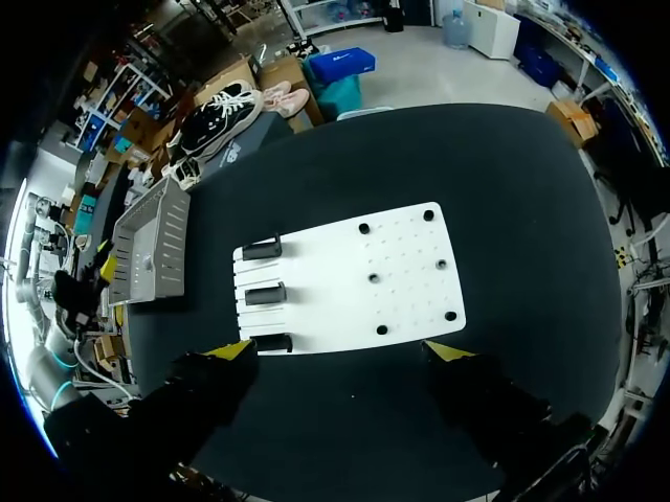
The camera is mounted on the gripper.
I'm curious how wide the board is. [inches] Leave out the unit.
6.2
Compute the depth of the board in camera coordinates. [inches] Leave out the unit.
9.5
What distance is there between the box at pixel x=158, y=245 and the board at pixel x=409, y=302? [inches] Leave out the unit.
16.0
